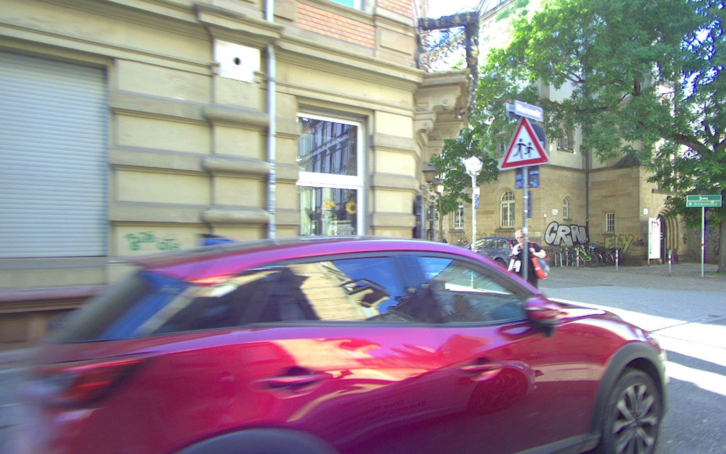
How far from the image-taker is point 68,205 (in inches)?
192

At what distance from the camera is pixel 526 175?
21314mm

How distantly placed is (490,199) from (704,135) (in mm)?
10036

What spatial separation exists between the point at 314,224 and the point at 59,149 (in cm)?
1025

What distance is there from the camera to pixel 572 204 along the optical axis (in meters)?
22.0

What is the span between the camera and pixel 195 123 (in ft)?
17.5

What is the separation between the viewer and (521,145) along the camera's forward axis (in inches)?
230

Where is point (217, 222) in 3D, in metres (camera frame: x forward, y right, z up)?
(5.32, -1.97, 0.06)

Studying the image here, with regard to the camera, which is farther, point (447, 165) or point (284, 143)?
point (447, 165)

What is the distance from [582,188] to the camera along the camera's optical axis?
2243cm

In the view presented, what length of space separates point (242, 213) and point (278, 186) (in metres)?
0.82

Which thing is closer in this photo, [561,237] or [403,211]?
[403,211]

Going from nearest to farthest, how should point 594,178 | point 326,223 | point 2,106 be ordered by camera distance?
point 2,106 → point 326,223 → point 594,178

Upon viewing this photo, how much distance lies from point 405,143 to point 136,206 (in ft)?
14.3

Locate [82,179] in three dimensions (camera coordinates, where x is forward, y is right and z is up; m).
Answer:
(4.92, -3.47, 0.56)

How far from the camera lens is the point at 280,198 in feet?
19.7

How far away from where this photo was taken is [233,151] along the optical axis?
5.47 meters

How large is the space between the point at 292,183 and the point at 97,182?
253 cm

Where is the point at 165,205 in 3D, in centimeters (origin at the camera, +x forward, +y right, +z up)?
(509, -254, 26)

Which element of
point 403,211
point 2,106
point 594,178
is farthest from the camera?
point 594,178

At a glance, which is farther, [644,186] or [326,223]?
[644,186]

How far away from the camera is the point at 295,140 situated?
7.47 metres

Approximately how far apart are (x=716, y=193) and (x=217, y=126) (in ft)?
57.1
